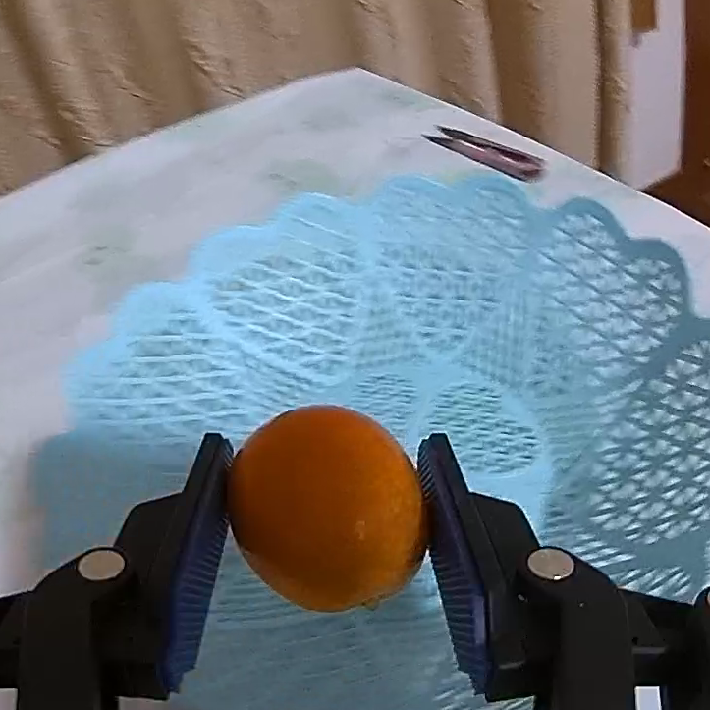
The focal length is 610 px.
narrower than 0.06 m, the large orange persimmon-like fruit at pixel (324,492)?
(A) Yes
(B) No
A
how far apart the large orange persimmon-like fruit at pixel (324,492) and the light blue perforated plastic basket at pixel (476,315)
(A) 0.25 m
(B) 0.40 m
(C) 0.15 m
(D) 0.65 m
C
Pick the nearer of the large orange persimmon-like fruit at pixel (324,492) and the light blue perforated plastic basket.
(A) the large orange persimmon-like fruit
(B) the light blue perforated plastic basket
A
